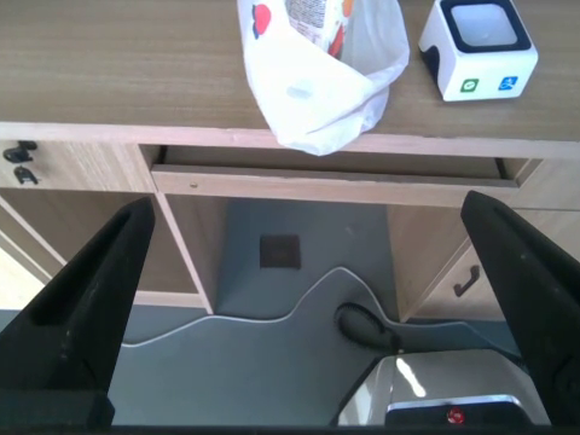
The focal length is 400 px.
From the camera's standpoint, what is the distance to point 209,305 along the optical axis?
94.5 centimetres

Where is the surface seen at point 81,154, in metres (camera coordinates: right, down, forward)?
(-0.260, -0.079, 0.479)

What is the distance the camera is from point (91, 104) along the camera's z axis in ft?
1.436

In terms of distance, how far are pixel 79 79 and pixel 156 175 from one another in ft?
0.475

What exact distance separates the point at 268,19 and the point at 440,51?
8.71 inches

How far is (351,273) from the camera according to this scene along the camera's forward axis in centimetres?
107.6

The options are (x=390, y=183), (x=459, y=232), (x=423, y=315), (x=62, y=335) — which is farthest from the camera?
(x=423, y=315)

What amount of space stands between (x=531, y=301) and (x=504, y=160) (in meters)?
0.511

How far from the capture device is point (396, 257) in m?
1.057

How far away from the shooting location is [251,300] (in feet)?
3.358

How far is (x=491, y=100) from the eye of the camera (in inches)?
18.27

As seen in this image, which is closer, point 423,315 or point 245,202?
point 423,315

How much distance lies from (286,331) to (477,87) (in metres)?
0.720

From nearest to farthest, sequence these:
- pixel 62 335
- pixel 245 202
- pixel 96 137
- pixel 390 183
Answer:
pixel 62 335 < pixel 96 137 < pixel 390 183 < pixel 245 202

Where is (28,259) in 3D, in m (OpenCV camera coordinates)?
(-0.495, 0.079, 0.718)

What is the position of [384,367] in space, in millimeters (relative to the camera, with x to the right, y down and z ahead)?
(192, 308, 818)

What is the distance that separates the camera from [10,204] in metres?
0.610

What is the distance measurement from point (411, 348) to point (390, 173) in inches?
23.55

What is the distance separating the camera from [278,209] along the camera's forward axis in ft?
3.863

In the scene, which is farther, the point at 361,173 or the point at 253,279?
the point at 253,279

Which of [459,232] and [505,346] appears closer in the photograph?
[459,232]

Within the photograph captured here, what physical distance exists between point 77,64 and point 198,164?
7.49 inches

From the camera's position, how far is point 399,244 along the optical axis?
104.0cm
